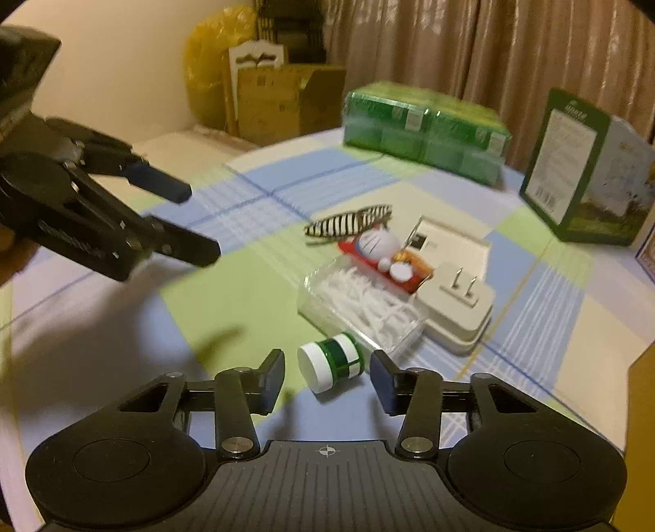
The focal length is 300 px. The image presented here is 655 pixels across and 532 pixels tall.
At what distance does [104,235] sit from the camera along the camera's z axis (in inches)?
3.83

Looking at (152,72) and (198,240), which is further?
(152,72)

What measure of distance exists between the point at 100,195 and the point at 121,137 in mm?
1603

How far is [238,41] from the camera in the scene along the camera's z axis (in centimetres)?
105.8

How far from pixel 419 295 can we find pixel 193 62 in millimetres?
1587

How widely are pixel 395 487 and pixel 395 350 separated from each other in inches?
6.00

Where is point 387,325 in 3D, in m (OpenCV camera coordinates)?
(0.041, 0.028, 0.204)

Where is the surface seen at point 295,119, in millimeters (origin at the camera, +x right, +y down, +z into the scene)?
(-114, -613, 1030)

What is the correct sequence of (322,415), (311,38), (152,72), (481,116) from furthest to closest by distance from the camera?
1. (311,38)
2. (152,72)
3. (481,116)
4. (322,415)

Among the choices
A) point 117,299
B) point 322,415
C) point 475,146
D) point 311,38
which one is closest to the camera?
point 322,415

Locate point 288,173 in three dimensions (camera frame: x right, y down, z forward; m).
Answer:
(-0.052, -0.152, 0.403)

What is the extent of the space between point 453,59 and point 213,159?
47.20 inches

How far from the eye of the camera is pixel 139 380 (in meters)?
0.17

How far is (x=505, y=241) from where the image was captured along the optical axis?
0.33 m

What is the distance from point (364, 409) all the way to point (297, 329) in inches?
3.00

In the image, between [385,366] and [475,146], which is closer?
[385,366]

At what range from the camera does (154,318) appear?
21.4cm

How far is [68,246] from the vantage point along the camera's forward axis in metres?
0.09

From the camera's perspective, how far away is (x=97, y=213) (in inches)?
3.94

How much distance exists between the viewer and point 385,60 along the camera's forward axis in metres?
1.29

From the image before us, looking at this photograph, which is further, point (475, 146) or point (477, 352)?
point (475, 146)

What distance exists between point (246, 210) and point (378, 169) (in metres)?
0.21

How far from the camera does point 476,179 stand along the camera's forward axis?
1.404 ft
